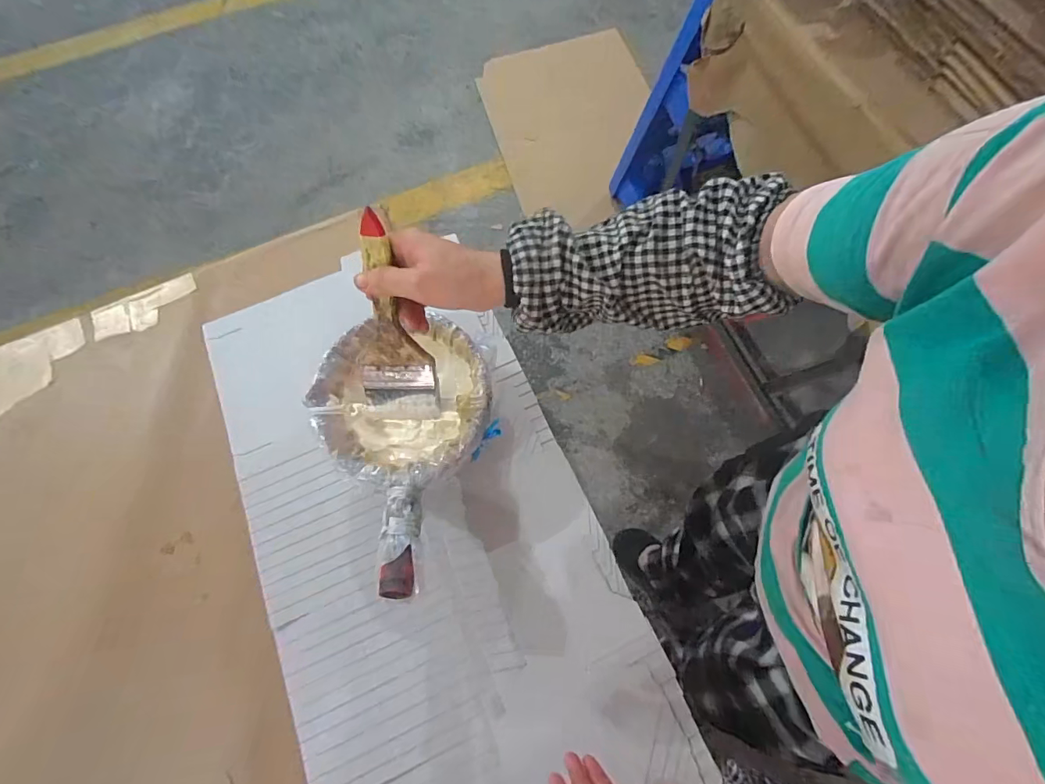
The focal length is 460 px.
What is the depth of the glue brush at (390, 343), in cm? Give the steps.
Edges: (375, 210), (377, 406)
True size across the view ~ 17.5 cm
Apparent size = sqrt((377 - 375)**2 + (406 - 210)**2) = 196 px
Depth = focal length * true size / apparent size = 460 * 17.5 / 196 = 41.1 cm
